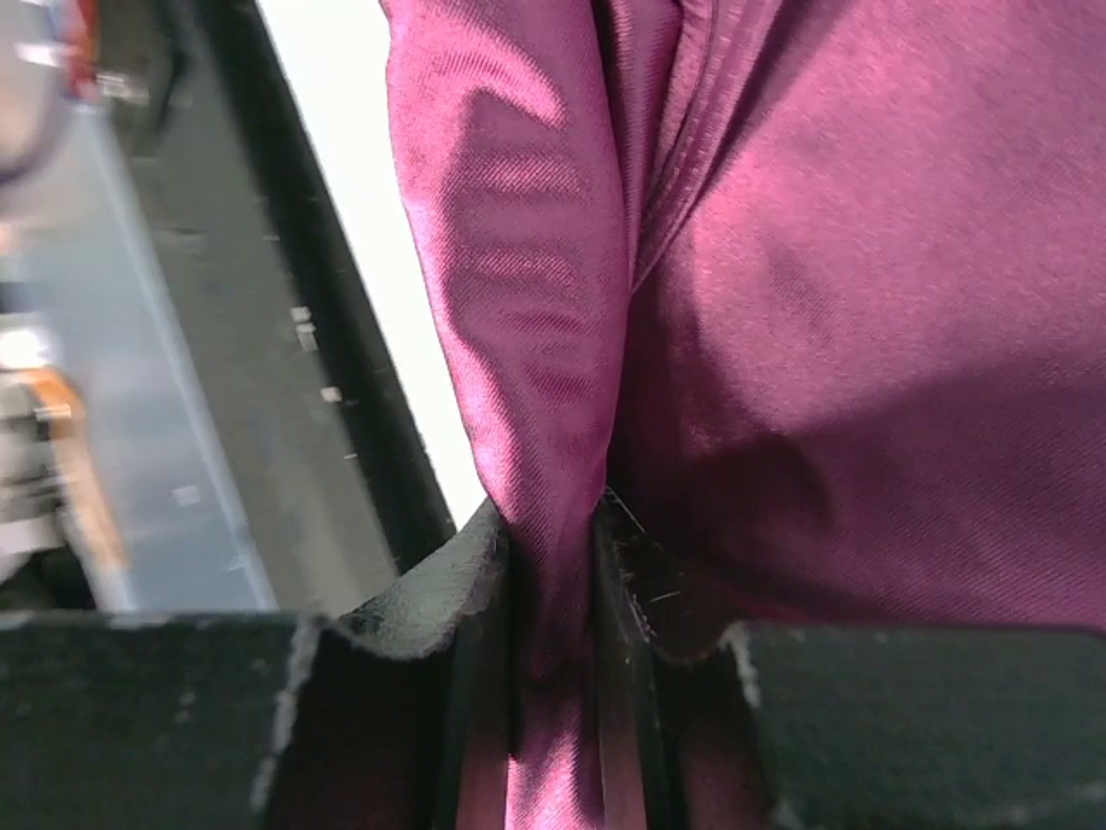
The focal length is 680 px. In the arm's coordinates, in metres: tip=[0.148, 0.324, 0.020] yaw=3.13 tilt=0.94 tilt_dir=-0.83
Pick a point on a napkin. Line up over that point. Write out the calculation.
Napkin: pixel (864, 294)
Spot straight below the gripper: (582, 476)
Error right in the image: about 0.059 m
Error up in the image: about 0.045 m
Image right, in the arm's axes = (cos(yaw), sin(yaw)) = (cos(3.13), sin(3.13)) = (-1.000, 0.012)
Image up, in the arm's axes = (-sin(yaw), cos(yaw)) = (-0.012, -1.000)
Move = error right * image right + error up * image up = 0.059 * (-1.000, 0.012) + 0.045 * (-0.012, -1.000) = (-0.060, -0.044) m
Target = tip + move = (0.148, 0.324) + (-0.060, -0.044) = (0.088, 0.280) m
Distance to move = sqrt((-0.060)^2 + (-0.044)^2) = 0.074 m
Lined up to begin with (within 0.02 m)? 0.074 >= 0.02, so no
